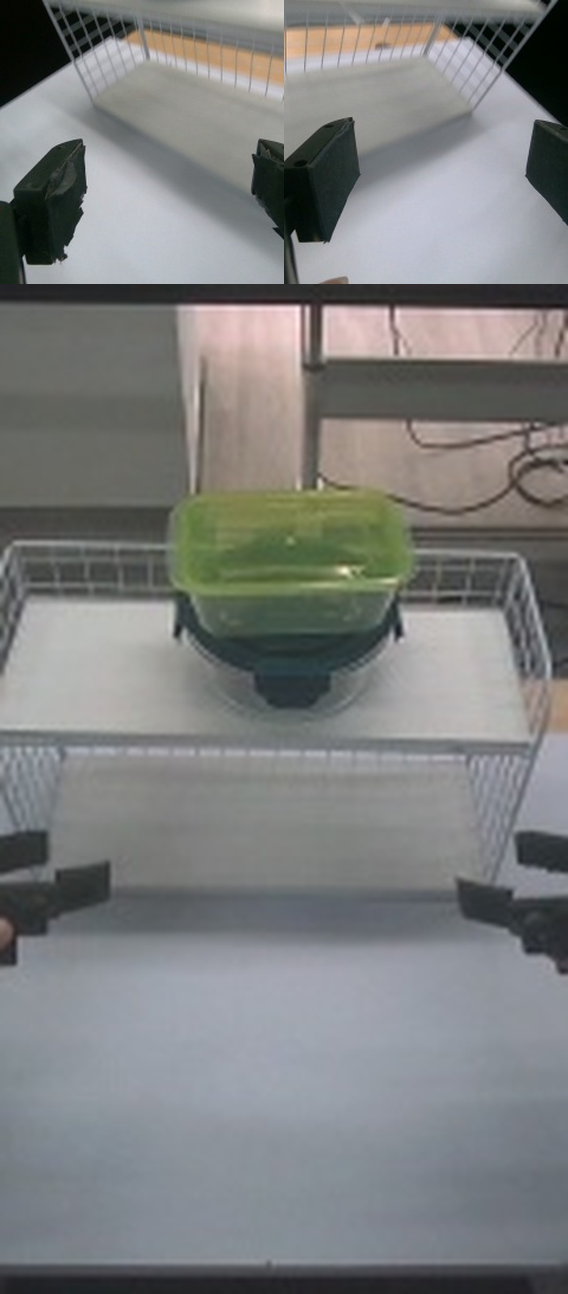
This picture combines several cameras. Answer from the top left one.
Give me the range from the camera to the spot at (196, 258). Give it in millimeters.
About 266 millimeters

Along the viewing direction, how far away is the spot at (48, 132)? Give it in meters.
About 0.471 meters

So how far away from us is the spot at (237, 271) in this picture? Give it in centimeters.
About 24.8 centimeters

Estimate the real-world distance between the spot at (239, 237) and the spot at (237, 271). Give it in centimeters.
About 3.5 centimeters

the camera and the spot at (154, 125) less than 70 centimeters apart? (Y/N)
Y

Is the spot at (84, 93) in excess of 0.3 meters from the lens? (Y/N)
Y

